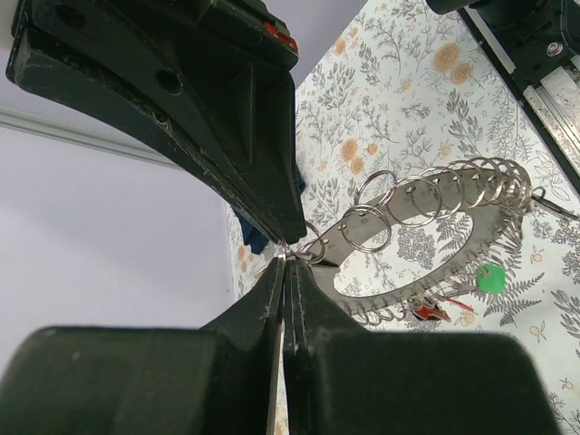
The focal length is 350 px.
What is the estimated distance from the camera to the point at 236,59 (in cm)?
14.8

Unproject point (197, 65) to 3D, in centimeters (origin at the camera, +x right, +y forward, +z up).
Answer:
(-3.9, 14.4, 6.4)

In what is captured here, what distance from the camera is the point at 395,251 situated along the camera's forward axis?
50.3 centimetres

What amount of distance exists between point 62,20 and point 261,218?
93mm

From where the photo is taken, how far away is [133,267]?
0.793 metres

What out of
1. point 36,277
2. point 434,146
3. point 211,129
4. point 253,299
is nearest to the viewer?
point 253,299

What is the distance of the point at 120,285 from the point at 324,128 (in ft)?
1.786

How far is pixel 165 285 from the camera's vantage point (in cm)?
81.5

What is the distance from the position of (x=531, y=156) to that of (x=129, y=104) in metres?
0.405

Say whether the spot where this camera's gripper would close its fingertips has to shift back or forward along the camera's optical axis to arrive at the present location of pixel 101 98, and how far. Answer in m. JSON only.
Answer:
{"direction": "back", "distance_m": 0.021}

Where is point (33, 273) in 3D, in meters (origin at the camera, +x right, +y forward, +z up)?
(-0.500, 0.674, -0.098)

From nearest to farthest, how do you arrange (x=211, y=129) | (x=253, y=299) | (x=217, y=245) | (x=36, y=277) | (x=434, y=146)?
(x=253, y=299), (x=211, y=129), (x=434, y=146), (x=36, y=277), (x=217, y=245)

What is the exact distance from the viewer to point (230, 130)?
14.4 centimetres

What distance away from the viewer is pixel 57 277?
69.4 centimetres

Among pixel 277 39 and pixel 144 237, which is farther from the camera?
pixel 144 237

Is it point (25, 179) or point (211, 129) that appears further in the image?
point (25, 179)

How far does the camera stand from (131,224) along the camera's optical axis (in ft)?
2.756

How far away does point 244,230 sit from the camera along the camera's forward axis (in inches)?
32.47

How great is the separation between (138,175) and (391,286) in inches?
28.10

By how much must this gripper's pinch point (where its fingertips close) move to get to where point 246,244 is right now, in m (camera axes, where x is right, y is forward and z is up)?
(-0.101, 0.666, -0.032)

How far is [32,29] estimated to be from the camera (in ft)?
0.370

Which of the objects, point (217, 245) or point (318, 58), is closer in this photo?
point (318, 58)

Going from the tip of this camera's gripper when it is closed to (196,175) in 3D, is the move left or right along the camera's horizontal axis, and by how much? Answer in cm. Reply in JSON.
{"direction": "left", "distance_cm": 3.6}

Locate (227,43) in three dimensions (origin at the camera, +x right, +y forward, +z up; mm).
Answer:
(-26, 140, 72)

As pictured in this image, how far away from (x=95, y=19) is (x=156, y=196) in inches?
33.84

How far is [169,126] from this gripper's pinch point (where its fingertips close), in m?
0.072

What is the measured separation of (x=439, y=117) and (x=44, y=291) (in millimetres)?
756
